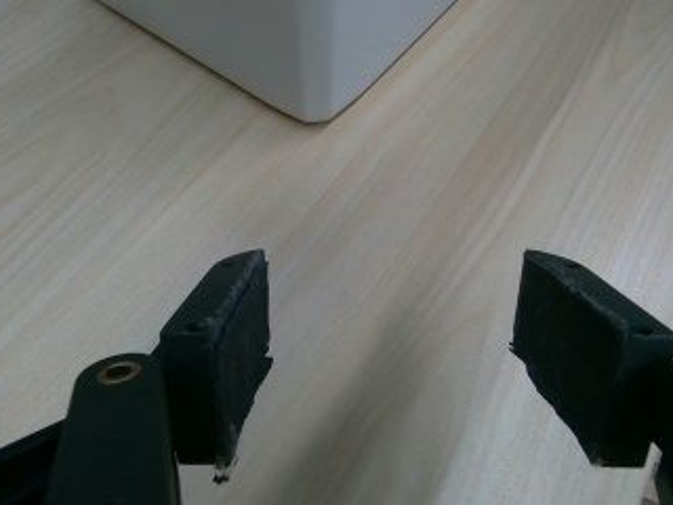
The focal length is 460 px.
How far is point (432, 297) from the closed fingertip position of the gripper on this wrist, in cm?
5.6

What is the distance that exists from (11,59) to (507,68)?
0.23 meters

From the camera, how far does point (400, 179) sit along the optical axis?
0.604 ft

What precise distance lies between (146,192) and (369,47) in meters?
0.10

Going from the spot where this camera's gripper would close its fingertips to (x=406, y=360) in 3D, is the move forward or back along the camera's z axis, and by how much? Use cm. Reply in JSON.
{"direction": "forward", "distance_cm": 4.1}

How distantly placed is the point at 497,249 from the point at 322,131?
87 mm

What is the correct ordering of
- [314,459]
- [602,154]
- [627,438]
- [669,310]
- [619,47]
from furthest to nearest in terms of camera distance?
[619,47]
[602,154]
[669,310]
[314,459]
[627,438]

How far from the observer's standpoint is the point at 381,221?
17.6 centimetres

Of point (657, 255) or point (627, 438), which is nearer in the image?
point (627, 438)

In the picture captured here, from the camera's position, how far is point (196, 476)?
0.14 m

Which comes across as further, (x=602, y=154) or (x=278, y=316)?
(x=602, y=154)

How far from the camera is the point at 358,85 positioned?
0.19 metres

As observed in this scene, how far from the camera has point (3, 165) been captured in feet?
0.61

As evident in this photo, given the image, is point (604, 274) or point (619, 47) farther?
point (619, 47)

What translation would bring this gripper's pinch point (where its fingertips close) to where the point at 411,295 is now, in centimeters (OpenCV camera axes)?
(1.3, 0.9, 5.1)

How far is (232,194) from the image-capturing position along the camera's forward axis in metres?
0.18

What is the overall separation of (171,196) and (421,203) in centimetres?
9.8

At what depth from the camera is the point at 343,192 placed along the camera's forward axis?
0.594ft

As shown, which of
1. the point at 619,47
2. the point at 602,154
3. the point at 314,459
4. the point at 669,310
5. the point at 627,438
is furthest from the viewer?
the point at 619,47

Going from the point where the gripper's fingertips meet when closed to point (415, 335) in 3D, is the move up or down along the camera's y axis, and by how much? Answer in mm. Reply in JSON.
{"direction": "down", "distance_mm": 22}

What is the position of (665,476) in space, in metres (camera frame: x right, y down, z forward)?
(0.048, 0.033, 0.064)

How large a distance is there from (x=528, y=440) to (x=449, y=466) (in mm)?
27

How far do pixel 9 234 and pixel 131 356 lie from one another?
137 millimetres

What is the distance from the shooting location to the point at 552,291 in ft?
0.28

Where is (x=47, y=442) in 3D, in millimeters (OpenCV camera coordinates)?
(-40, 27, 64)

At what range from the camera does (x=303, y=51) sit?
155mm

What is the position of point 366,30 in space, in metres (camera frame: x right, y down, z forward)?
(0.011, -0.081, 0.164)
